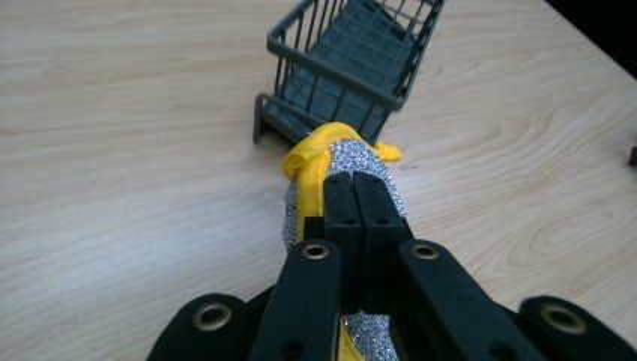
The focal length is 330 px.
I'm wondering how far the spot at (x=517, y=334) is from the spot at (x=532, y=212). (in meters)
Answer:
~0.311 m
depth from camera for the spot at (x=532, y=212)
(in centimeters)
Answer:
~30.8 cm
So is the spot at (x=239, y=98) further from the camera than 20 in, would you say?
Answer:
no
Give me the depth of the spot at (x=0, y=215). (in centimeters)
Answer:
~20.3 cm
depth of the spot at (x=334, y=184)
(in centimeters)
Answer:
~10.8 cm
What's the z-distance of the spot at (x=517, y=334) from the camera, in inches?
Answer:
~2.0 in
